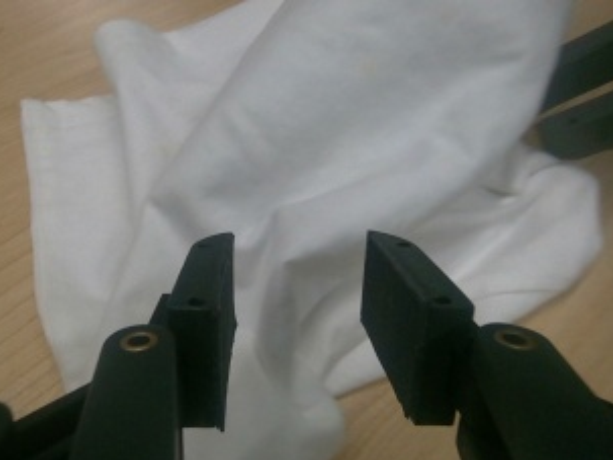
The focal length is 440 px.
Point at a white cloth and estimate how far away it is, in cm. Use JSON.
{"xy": [306, 122], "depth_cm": 14.6}
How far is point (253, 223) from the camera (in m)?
0.155
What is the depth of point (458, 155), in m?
0.141
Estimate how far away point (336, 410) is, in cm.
13.9
